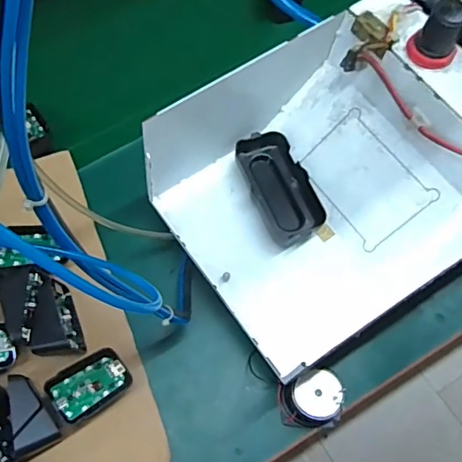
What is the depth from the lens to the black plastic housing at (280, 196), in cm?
48.6
